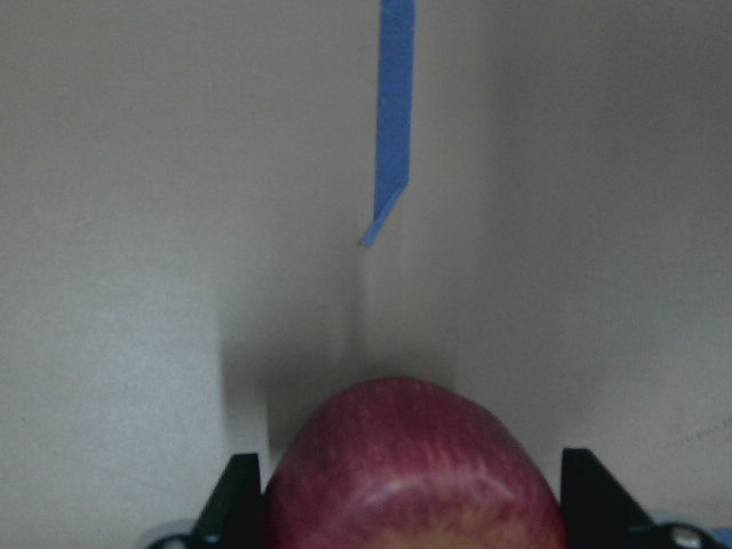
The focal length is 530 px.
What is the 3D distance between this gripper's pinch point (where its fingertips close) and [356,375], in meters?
0.03

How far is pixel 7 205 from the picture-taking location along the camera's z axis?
0.15 meters

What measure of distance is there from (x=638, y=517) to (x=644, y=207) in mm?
93

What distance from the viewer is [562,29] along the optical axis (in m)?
0.15

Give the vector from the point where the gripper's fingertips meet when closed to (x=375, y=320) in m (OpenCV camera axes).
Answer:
(-0.010, -0.044, 0.000)

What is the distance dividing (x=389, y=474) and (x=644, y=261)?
0.11 metres

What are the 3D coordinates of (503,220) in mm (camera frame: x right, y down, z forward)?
(41, -16, 160)

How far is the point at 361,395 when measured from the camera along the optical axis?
140 millimetres

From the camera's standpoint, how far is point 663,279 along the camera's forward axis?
0.547ft

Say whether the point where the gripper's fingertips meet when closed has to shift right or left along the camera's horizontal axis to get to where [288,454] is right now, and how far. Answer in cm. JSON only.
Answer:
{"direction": "left", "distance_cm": 3.2}

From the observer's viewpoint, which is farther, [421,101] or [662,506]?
[662,506]

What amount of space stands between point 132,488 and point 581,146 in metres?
0.17

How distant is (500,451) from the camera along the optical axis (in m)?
0.12

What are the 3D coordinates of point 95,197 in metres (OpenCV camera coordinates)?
(-0.076, -0.022, 0.148)

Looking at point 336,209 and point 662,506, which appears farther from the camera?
point 662,506

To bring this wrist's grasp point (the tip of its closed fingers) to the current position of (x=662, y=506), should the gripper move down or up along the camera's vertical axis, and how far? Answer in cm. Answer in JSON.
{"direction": "down", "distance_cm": 2.0}

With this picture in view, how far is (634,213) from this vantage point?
16.3cm

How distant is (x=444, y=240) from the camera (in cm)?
15.9

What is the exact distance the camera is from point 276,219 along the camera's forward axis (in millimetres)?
153

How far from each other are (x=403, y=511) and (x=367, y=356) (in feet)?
0.20

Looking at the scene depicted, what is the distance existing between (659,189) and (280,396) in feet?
0.43

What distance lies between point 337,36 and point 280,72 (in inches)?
0.75

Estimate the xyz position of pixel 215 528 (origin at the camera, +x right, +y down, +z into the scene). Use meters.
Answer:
(-0.032, 0.054, 0.112)

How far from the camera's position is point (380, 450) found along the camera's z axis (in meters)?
0.11
